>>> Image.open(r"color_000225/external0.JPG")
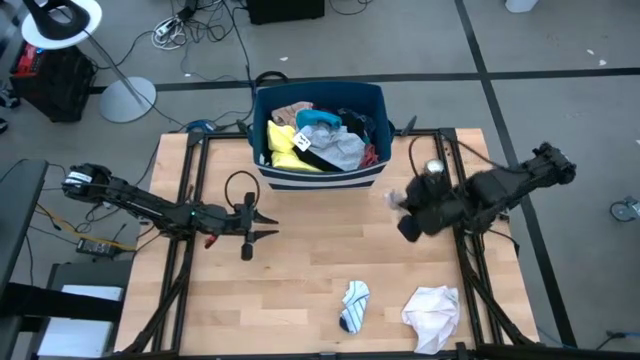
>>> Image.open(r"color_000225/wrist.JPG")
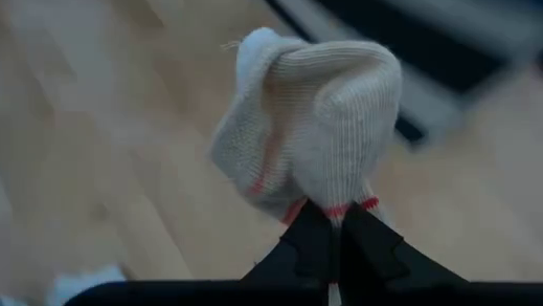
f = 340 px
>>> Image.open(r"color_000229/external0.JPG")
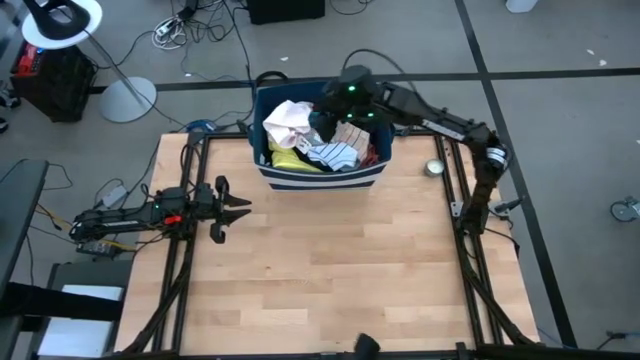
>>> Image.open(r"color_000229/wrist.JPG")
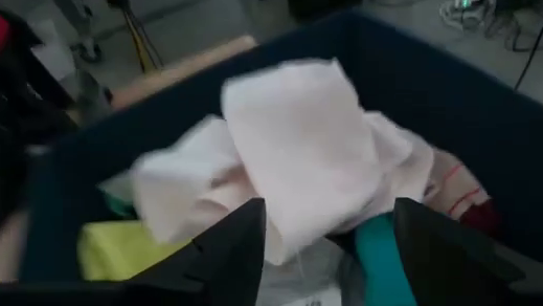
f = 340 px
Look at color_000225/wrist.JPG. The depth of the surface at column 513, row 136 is 35.5 cm.
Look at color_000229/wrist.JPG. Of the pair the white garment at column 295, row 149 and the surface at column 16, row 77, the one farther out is the surface at column 16, row 77.
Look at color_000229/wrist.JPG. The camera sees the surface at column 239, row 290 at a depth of 7.5 cm.
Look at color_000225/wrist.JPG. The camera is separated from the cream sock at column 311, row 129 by 10.0 cm.
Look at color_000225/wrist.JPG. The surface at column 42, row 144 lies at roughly 42.1 cm from the camera.
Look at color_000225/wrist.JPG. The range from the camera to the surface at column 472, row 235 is 32.6 cm.
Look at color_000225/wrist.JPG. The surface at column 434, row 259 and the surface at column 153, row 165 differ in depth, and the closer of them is the surface at column 434, row 259.
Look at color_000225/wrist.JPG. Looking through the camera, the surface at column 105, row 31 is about 47.2 cm away.
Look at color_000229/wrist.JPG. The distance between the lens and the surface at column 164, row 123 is 26.5 cm.
